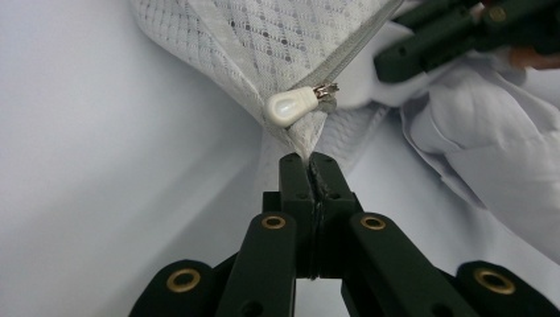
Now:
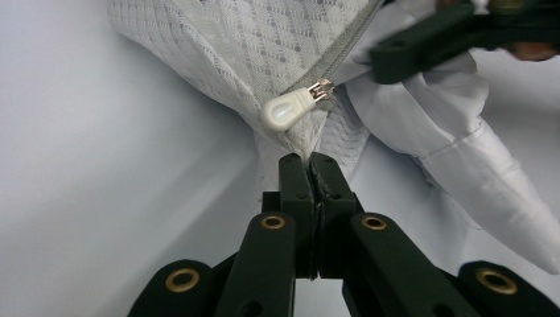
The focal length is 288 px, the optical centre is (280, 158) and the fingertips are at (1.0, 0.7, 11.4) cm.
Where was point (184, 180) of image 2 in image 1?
[184, 178]
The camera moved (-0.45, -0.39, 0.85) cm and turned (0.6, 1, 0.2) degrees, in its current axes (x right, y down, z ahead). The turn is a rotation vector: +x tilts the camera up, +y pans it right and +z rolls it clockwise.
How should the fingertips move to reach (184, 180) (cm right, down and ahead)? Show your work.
Same point in image 1: (184, 178)
Lens distortion: too large to triangulate
Depth ≈ 13.3 cm
Right of the camera = (x - centre x) × depth / focal length = (184 - 280) × 13.3 / 288 = -4.4 cm
Down from the camera = (y - centre y) × depth / focal length = (180 - 158) × 13.3 / 288 = 1.0 cm
From the fingertips = (right, down, depth) - fingertips = (-4.4, 1.0, 13.3) - (1.0, 0.7, 11.4) = (-5.4, 0.3, 1.9) cm
Between the fingers? no
